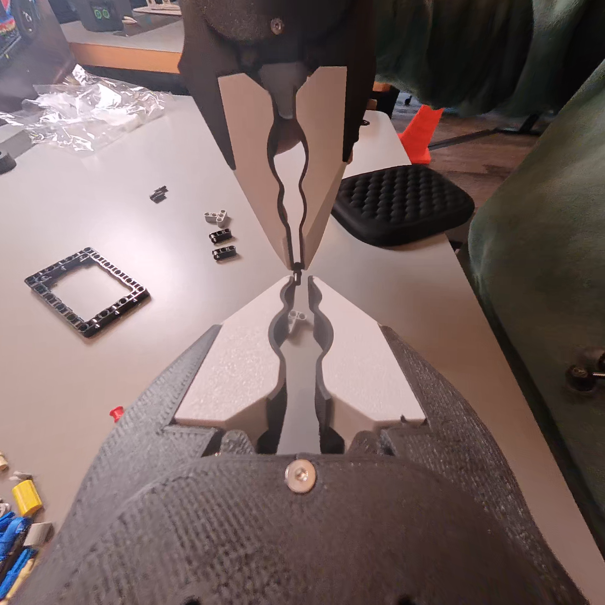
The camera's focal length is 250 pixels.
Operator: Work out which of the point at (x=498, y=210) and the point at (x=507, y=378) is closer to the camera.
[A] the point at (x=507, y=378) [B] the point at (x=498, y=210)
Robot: A
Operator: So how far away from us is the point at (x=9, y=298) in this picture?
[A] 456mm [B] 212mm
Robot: B
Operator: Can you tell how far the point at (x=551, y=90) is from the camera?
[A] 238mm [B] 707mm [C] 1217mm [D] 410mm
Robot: A
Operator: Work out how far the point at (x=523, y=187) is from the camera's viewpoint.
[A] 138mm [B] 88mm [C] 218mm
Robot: C
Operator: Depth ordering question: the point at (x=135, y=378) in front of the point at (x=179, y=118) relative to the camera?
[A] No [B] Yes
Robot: B
